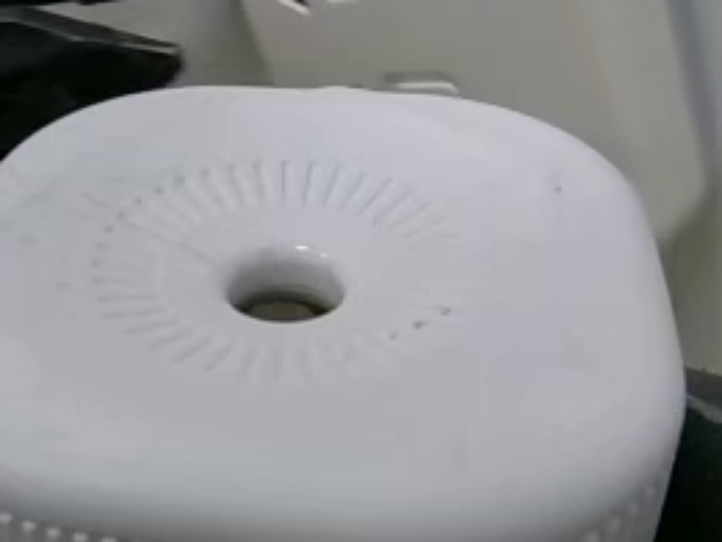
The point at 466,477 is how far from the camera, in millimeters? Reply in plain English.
In camera coordinates, the point at 466,477 has a depth of 66 millimeters.
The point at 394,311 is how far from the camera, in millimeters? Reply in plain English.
In camera coordinates, the point at 394,311 has a depth of 79 millimeters.
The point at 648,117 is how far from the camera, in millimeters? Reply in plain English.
In camera coordinates, the point at 648,117 has a depth of 211 millimeters.
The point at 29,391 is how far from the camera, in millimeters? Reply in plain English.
In camera coordinates, the point at 29,391 has a depth of 69 millimeters.
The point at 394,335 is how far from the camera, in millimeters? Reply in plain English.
In camera coordinates, the point at 394,335 has a depth of 77 millimeters.
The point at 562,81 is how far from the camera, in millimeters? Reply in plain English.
In camera coordinates, the point at 562,81 has a depth of 214 millimeters.
